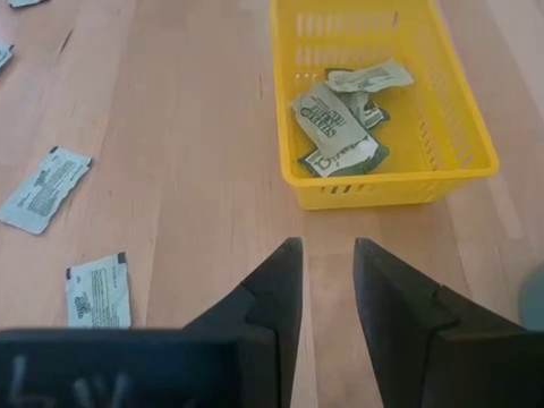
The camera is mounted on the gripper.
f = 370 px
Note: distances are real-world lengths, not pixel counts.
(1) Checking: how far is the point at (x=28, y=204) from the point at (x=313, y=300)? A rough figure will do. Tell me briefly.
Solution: My estimate is 19 cm.
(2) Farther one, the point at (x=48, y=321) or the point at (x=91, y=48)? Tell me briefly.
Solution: The point at (x=91, y=48) lies farther out.
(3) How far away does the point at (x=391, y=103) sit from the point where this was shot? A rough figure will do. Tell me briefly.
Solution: It's 27 cm away.
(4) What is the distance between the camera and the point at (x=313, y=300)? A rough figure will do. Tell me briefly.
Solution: Close to 21 cm.
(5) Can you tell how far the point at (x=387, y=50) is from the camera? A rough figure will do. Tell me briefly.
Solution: I'd say 28 cm.
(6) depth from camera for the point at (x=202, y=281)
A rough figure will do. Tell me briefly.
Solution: About 22 cm from the camera.
